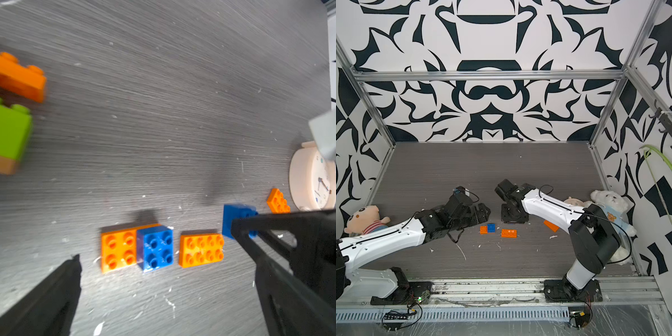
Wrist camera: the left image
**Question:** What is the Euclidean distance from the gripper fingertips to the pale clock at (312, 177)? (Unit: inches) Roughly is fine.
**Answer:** 15

